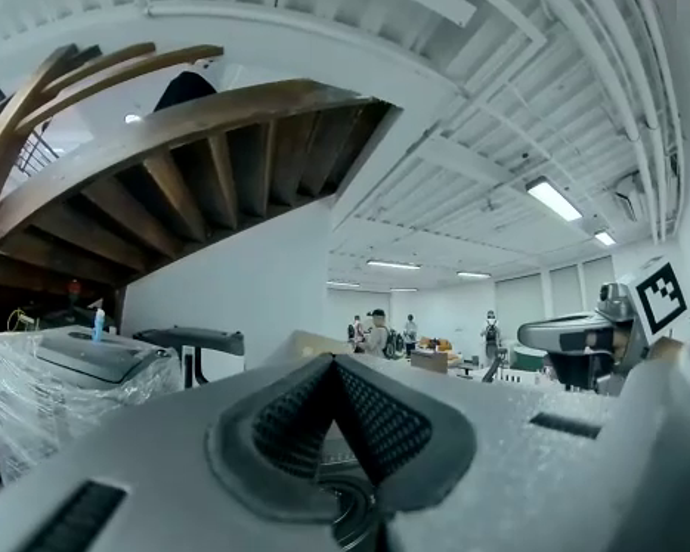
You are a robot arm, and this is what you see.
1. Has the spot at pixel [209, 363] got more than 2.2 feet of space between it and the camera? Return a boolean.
True
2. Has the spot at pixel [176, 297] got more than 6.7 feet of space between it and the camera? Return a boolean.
False
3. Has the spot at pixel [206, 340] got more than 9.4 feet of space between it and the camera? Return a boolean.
False
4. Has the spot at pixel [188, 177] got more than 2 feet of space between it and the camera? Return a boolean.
True
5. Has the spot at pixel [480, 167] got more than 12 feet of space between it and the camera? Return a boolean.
False
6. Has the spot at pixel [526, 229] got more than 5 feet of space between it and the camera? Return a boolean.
True
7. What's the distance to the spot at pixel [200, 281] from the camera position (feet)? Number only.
5.3
